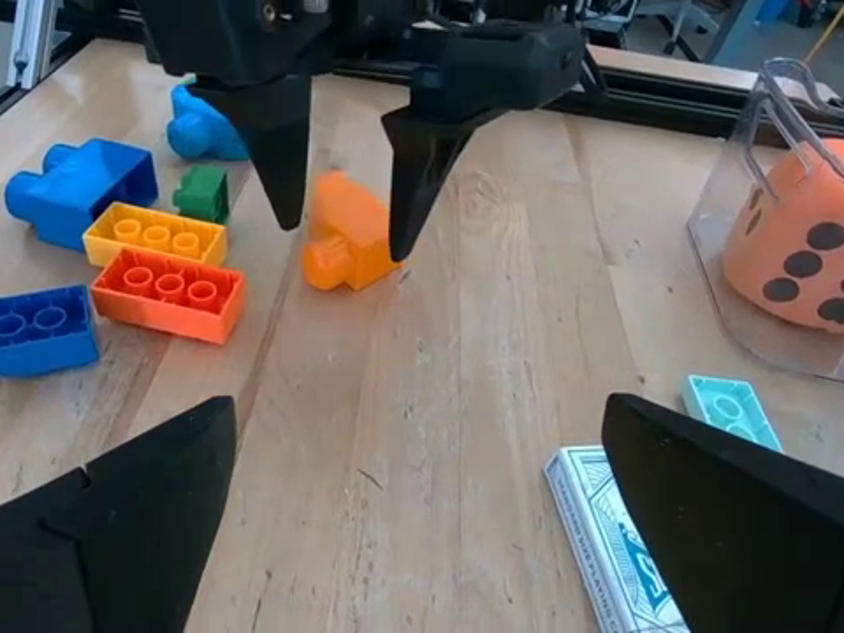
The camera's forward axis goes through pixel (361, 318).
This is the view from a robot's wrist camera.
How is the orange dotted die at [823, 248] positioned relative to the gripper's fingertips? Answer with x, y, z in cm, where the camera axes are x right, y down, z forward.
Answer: (22.9, -5.5, 18.2)
